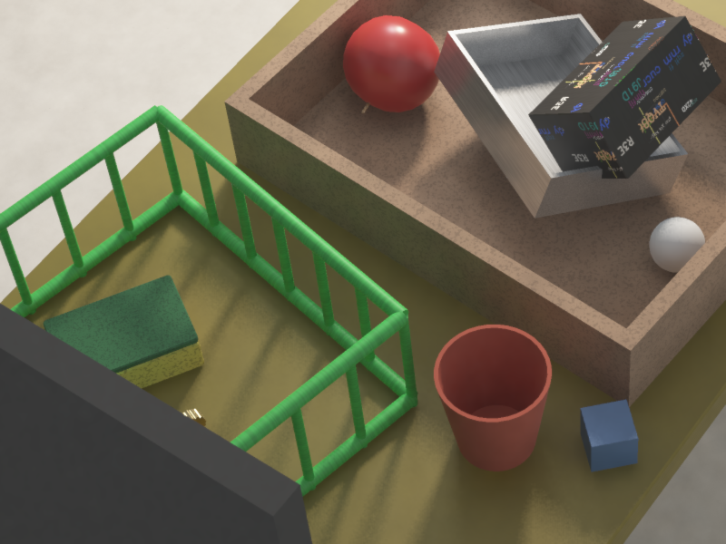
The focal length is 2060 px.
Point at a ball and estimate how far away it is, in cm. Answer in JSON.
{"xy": [675, 243], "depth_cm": 156.4}
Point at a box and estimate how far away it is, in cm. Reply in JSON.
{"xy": [626, 97], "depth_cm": 154.7}
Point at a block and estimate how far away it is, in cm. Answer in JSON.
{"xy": [609, 435], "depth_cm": 147.5}
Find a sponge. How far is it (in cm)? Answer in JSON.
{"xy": [134, 333], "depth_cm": 156.2}
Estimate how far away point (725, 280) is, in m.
1.56
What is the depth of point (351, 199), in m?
1.61
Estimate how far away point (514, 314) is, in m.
1.55
